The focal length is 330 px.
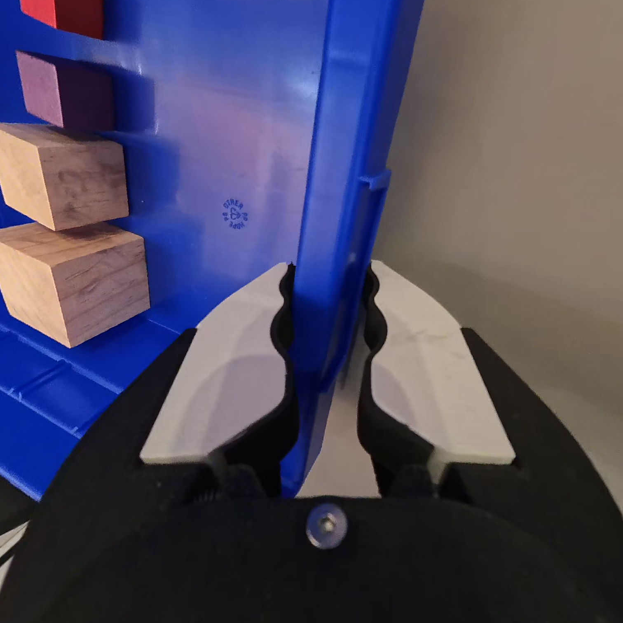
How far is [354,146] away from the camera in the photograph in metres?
0.079

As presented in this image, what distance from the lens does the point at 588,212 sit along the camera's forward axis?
0.103 meters

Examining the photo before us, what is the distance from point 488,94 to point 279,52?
0.077 metres

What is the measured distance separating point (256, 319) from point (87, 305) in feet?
0.448

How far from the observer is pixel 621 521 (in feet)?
0.171

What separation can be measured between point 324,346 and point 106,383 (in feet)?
0.473

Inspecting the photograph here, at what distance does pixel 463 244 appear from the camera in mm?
125

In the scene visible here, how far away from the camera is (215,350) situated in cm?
8.7

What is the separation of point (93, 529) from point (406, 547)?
48 millimetres

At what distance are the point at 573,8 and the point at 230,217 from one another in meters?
0.143

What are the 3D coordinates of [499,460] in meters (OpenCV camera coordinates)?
(0.035, 0.027, 0.061)

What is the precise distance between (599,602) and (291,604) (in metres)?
0.040

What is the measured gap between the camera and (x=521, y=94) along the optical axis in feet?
0.318

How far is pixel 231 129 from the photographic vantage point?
0.142 m

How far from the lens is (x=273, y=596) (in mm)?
45

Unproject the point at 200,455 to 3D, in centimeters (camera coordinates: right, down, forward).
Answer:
(-2.0, 2.6, 6.5)

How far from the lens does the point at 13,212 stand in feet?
0.789

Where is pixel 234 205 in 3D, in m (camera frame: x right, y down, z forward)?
(-0.037, -0.052, 0.160)
